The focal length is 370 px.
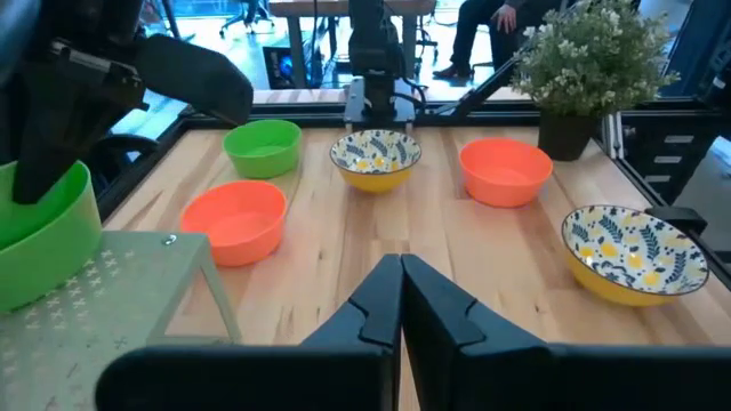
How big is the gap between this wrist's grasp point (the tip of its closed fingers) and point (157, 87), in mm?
144

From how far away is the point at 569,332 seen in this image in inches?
13.29

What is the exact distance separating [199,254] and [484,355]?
239 millimetres

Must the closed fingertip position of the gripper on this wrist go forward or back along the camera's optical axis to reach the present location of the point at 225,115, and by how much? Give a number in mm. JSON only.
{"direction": "forward", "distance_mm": 83}

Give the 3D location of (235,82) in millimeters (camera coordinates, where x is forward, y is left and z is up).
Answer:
(191, 69, 66)

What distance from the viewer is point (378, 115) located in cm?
65.4

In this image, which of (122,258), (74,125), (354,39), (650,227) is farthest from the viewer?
(354,39)

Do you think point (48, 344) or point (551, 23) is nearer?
point (48, 344)

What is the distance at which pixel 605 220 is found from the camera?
394mm

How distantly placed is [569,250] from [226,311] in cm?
31.2

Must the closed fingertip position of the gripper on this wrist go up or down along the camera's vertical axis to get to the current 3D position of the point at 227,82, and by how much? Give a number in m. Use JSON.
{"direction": "up", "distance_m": 0.082}

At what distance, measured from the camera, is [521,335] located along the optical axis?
0.061 meters

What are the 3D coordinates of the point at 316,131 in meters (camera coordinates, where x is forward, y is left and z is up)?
(0.671, 0.093, 0.140)

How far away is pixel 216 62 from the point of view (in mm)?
172

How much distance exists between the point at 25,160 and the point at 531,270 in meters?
0.420

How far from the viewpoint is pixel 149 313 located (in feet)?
0.679

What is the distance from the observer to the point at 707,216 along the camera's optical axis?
174.1 centimetres

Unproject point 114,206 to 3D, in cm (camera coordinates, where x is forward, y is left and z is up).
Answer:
(51.0, 35.3, 0.4)

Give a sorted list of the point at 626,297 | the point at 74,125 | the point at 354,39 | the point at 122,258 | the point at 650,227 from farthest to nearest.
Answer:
the point at 354,39 > the point at 650,227 > the point at 626,297 > the point at 122,258 > the point at 74,125

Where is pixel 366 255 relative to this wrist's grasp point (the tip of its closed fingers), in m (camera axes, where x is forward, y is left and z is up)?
(0.314, 0.013, -0.034)

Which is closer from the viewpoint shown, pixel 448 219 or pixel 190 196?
pixel 448 219

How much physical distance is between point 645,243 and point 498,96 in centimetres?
41.8

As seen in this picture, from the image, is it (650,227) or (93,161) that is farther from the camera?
(93,161)

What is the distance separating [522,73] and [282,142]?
37.4cm

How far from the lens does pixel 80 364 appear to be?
18.4 centimetres

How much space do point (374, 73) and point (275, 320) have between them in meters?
0.432

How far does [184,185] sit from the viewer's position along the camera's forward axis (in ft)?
1.797
